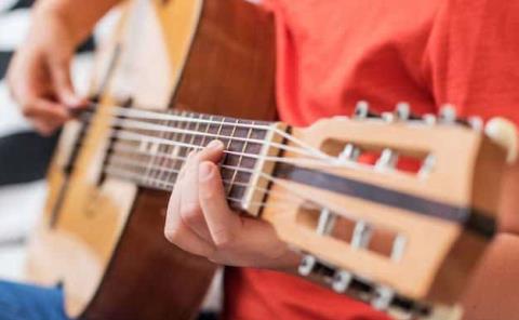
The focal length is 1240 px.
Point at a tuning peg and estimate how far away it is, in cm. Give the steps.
Position in the image: (315, 267)
Endpoints: (301, 263), (334, 274)
Size in pixels = √((334 − 301)² + (274 − 263)²) = 35 px
Real size ≈ 2.1 cm
Depth = focal length × real size ÷ size in pixels = 1240 × 2.1 ÷ 35 = 74.4 cm
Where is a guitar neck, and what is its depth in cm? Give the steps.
Position in the image: (184, 134)
Endpoints: (110, 143), (275, 154)
Size in pixels = √((275 − 110)² + (154 − 143)²) = 165 px
Real size ≈ 13.1 cm
Depth = focal length × real size ÷ size in pixels = 1240 × 13.1 ÷ 165 = 98.4 cm
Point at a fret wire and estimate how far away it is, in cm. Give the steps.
Position in the image: (240, 160)
Endpoints: (228, 194), (252, 122)
Size in pixels = √((252 − 228)² + (194 − 122)²) = 76 px
Real size ≈ 5.2 cm
Depth = focal length × real size ÷ size in pixels = 1240 × 5.2 ÷ 76 = 84.8 cm
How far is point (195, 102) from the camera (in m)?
1.068
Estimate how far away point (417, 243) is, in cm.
69.3
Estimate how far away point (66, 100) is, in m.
1.246
